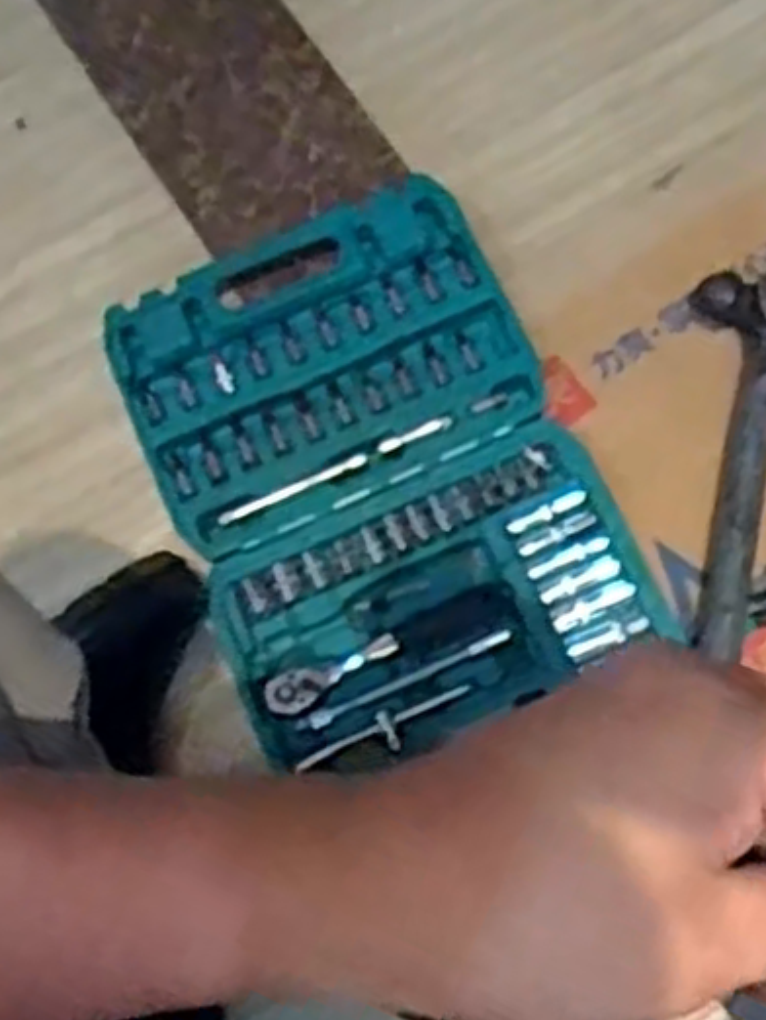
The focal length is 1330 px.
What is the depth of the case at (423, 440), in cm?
84.3
